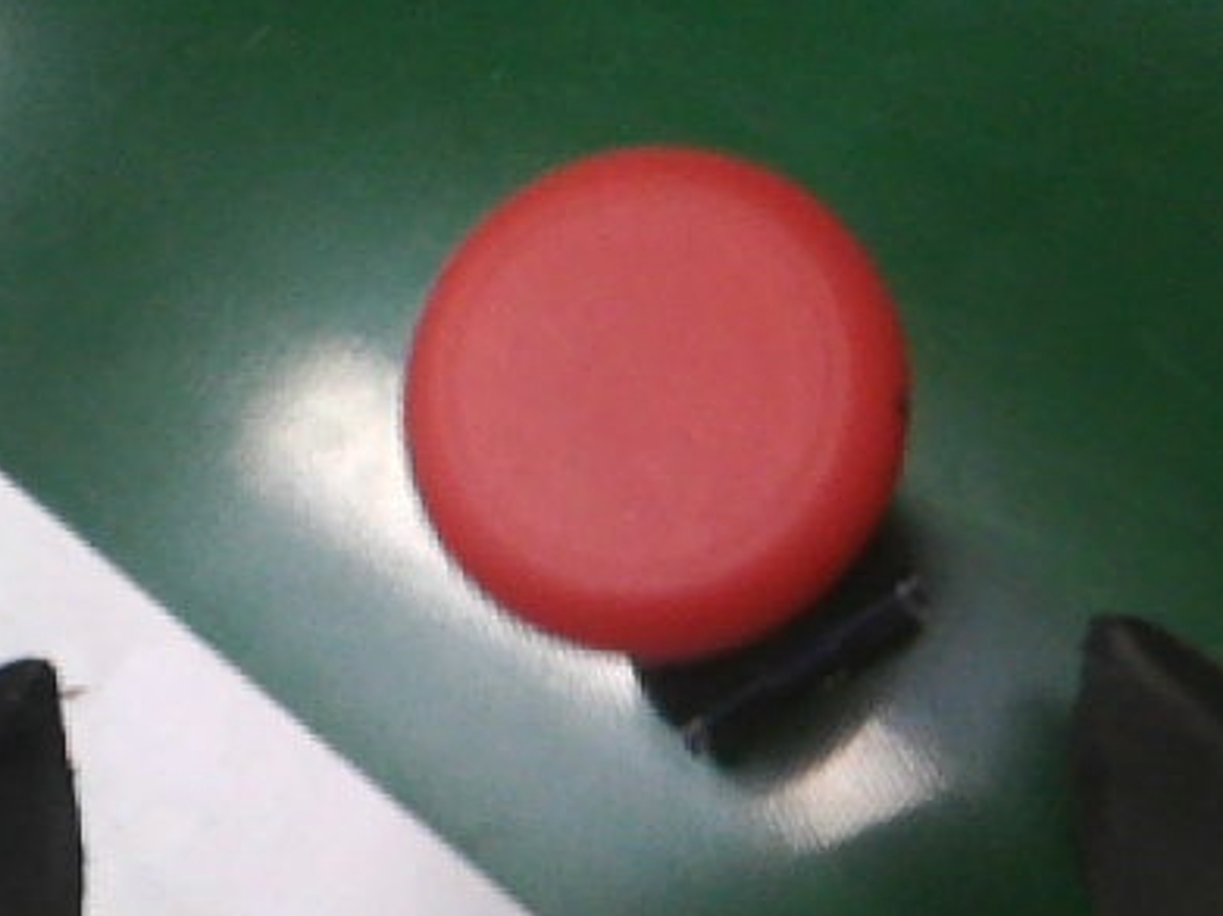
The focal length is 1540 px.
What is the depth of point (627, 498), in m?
0.109
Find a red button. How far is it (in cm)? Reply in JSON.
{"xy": [658, 398], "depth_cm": 11.1}
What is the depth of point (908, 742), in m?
0.170
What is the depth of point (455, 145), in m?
0.204
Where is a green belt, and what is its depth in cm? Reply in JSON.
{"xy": [195, 35], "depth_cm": 21.7}
